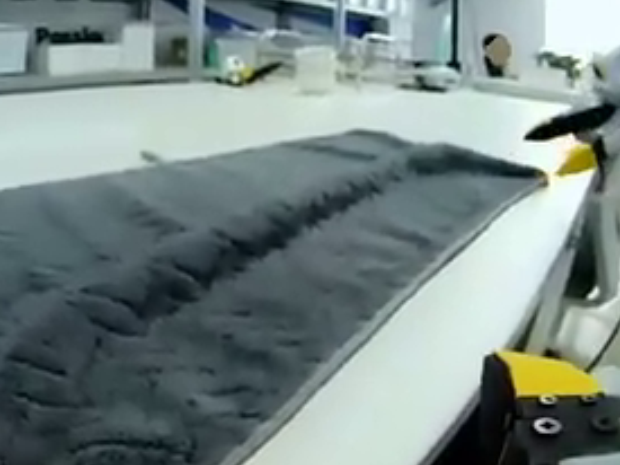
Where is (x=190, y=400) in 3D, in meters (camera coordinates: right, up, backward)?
(-0.041, -0.064, -0.168)

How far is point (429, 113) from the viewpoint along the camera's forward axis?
102.6cm

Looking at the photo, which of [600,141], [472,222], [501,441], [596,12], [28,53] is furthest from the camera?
[596,12]

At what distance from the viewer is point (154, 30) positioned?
262.1 centimetres

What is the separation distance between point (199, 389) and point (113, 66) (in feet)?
8.885

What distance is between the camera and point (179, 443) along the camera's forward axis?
0.146 metres

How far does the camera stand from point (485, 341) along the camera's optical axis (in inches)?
9.10

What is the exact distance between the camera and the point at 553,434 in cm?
8.1

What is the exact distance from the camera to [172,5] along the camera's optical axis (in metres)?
3.017

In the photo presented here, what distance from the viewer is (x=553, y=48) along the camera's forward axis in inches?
206.58

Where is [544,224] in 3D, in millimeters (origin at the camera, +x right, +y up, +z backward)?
(213, -1, -397)

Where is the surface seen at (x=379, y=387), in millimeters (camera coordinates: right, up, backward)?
(32, -66, -197)

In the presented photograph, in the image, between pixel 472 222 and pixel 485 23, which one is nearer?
pixel 472 222

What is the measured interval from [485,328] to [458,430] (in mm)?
73

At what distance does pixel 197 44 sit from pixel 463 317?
269.0cm

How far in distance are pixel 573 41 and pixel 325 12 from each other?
11.048 ft

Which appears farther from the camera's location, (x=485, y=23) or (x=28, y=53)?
(x=485, y=23)

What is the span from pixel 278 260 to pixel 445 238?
0.425 ft

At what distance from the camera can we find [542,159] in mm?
669

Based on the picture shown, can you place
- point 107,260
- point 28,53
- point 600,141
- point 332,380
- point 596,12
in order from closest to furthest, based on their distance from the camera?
point 332,380 → point 107,260 → point 600,141 → point 28,53 → point 596,12

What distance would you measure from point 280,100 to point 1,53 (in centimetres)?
180.5

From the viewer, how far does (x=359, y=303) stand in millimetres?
248

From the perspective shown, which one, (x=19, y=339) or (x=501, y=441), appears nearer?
(x=501, y=441)
